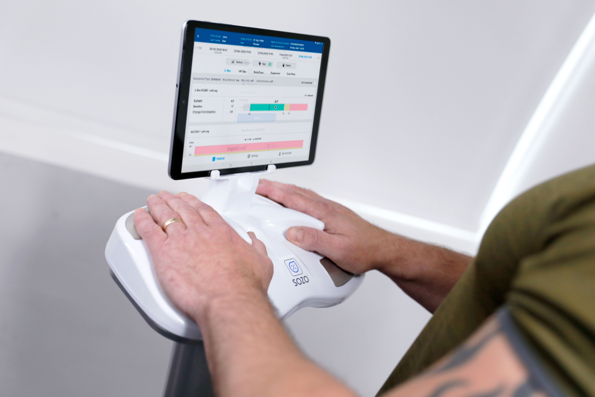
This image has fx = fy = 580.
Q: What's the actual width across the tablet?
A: 21.9cm
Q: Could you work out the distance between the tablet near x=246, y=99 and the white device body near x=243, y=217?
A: 13.5cm
